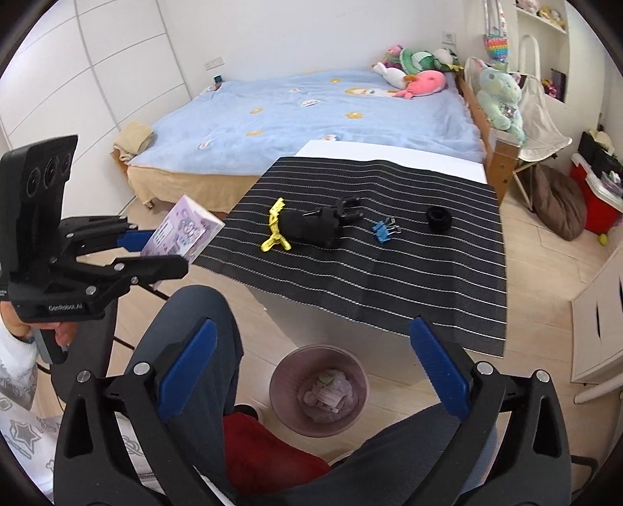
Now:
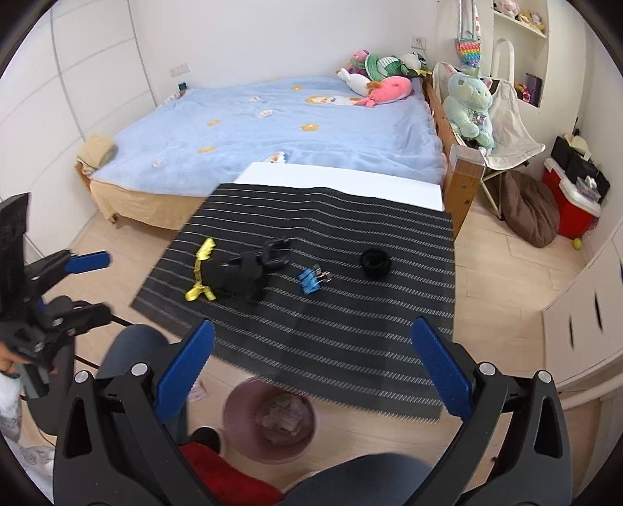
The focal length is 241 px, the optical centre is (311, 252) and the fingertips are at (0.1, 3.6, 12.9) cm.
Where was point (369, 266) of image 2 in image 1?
[434, 219]
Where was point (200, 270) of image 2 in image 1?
[278, 221]
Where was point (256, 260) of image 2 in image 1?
[332, 213]
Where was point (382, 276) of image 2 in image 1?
[445, 229]
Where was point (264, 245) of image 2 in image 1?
[337, 203]
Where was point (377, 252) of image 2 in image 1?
[439, 209]
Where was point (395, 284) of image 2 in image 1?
[456, 237]
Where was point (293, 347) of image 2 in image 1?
[372, 288]
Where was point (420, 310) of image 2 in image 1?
[479, 259]
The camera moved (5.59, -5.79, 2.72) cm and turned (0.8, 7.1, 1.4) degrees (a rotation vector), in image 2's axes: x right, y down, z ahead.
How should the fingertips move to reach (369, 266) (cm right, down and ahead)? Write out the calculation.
Same point in image 1: (434, 219)
Lens distortion: too large to triangulate
Depth ≈ 26.9 cm
Right of the camera = (x − centre x) × depth ÷ focal length = (369 − 311) × 26.9 ÷ 241 = 6.5 cm
Down from the camera = (y − centre y) × depth ÷ focal length = (266 − 252) × 26.9 ÷ 241 = 1.6 cm
Offset = (right, down, depth) − fingertips = (6.5, 1.6, 26.9) − (0.1, 3.6, 12.9) = (6.4, -2.0, 14.0) cm
Between the fingers? no
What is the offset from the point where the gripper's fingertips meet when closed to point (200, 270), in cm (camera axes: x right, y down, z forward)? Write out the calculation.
Same point in image 1: (278, 221)
Lens distortion: too large to triangulate
Depth ≈ 27.0 cm
Right of the camera ≈ -13.5 cm
Down from the camera ≈ 2.2 cm
Offset = (right, down, depth) − fingertips = (-13.5, 2.2, 27.0) − (0.1, 3.6, 12.9) = (-13.6, -1.4, 14.1) cm
Between the fingers? no
